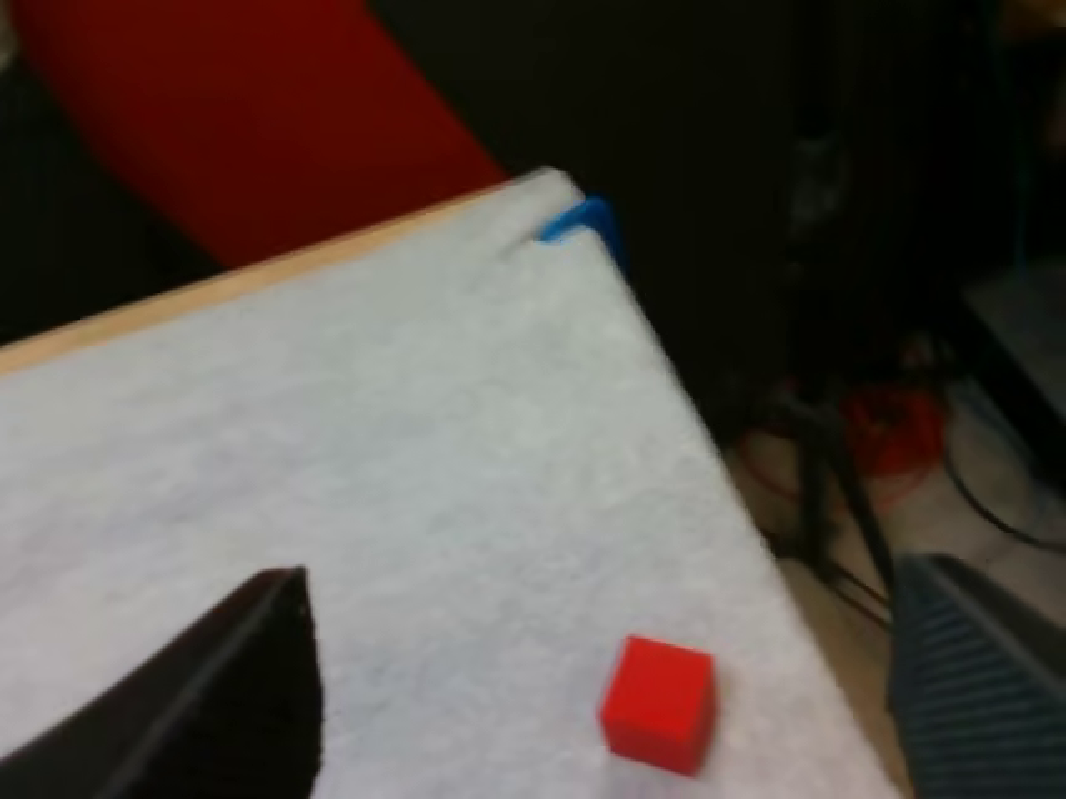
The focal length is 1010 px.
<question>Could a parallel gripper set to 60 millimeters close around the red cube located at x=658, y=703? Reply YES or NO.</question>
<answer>YES</answer>
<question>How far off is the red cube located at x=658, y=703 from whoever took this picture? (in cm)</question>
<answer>41.5 centimeters</answer>
